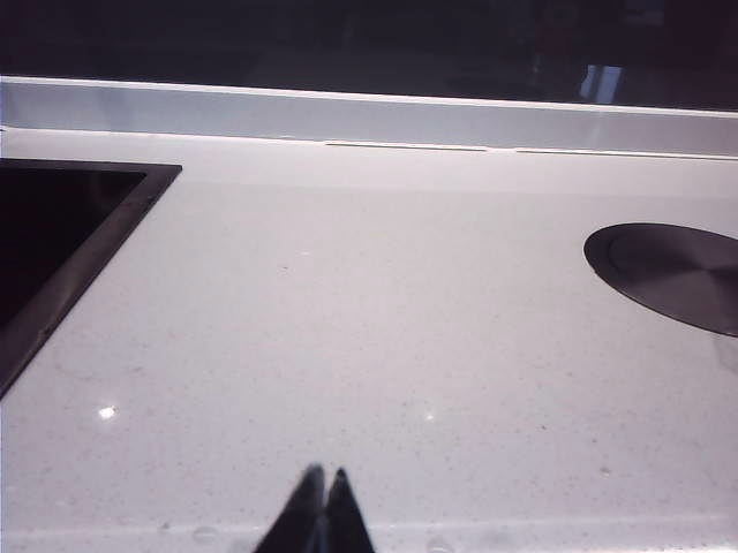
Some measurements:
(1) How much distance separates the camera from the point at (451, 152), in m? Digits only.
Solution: 0.609
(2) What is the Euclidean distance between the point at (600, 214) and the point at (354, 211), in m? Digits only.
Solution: 0.219
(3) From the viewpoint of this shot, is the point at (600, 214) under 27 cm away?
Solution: nope
